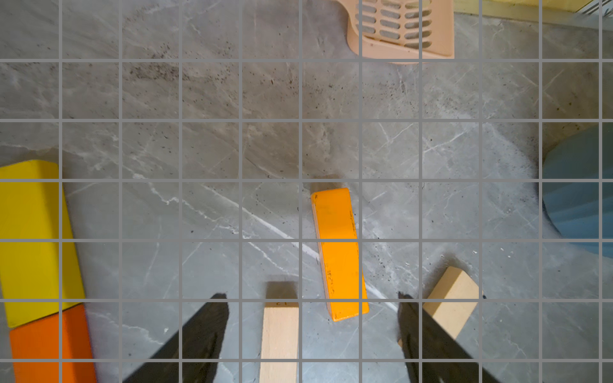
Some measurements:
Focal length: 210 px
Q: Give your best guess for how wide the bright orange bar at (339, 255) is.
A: Somewhere near 3.0 cm.
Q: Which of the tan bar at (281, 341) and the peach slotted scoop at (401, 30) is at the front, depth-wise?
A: That's the tan bar.
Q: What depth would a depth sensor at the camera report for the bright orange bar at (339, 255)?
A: Close to 16.0 cm.
